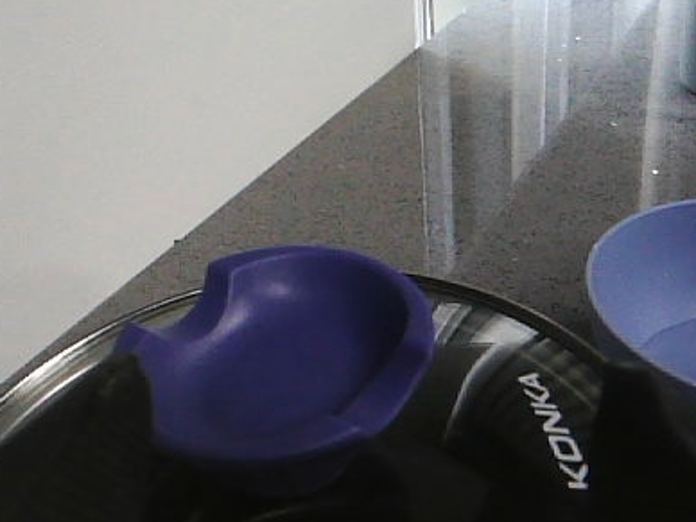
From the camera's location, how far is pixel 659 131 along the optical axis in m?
0.626

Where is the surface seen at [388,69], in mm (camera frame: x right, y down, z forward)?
(35, -166, 753)

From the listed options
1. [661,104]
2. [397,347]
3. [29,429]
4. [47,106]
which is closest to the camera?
[29,429]

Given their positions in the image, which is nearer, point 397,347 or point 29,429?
point 29,429

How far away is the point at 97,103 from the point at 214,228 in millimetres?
125

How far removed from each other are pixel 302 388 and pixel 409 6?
647mm

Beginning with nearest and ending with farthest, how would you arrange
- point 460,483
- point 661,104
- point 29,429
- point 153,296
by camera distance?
point 29,429 → point 460,483 → point 153,296 → point 661,104

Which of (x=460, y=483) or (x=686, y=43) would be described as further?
(x=686, y=43)

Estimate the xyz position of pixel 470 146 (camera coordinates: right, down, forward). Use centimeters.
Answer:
(8.9, -8.2, 62.9)

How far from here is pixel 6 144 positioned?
0.419 m

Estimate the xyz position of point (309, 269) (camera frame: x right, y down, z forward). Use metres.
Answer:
(-0.008, 0.002, 0.190)

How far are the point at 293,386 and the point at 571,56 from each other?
64.5 centimetres

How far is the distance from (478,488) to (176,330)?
70 mm

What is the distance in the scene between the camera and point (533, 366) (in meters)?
0.219

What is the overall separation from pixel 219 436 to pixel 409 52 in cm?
66.6

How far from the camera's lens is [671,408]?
0.325ft

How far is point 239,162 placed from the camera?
593 mm

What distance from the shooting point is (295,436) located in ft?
0.502

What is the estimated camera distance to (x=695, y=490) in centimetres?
8.6

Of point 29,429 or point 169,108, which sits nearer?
point 29,429

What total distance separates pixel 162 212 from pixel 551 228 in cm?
23.6

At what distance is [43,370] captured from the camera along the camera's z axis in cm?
23.5

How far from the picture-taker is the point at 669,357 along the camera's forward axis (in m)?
0.425
